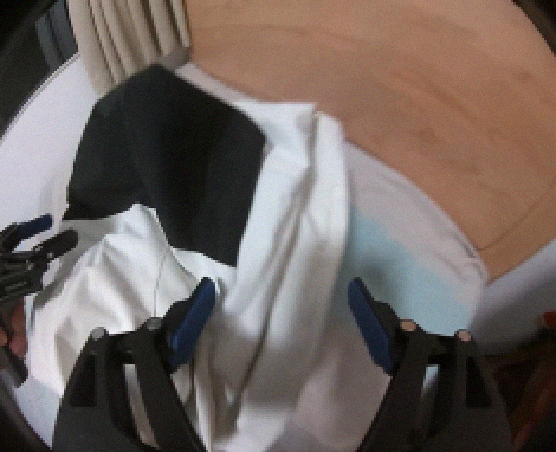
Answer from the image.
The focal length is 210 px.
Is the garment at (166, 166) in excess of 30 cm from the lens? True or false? False.
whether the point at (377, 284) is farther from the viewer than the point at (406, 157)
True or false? False.
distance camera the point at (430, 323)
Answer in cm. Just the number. 26.5
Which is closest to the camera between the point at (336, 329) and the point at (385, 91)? point at (336, 329)
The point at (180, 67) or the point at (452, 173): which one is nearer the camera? point at (452, 173)
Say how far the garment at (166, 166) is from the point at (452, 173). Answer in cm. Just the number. 41.3
